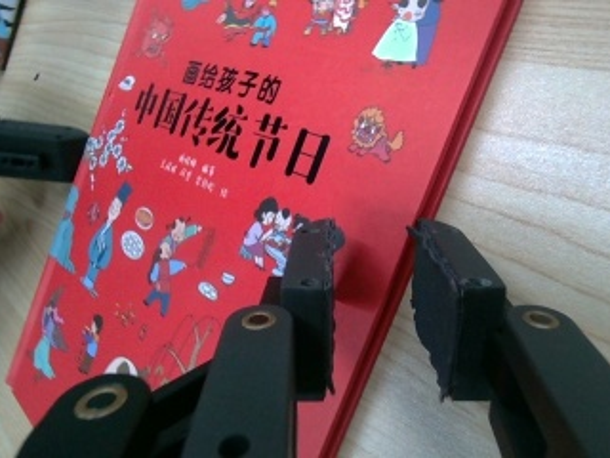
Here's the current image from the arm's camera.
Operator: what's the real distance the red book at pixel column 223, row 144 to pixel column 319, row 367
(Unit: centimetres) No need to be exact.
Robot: 10
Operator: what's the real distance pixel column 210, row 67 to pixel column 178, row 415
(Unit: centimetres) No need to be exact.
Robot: 14
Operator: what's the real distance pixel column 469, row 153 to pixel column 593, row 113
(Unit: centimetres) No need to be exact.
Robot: 3
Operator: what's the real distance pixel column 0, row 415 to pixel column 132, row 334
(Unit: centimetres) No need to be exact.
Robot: 14
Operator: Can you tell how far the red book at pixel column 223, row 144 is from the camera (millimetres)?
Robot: 156
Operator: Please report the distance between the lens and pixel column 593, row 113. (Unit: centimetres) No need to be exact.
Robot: 9
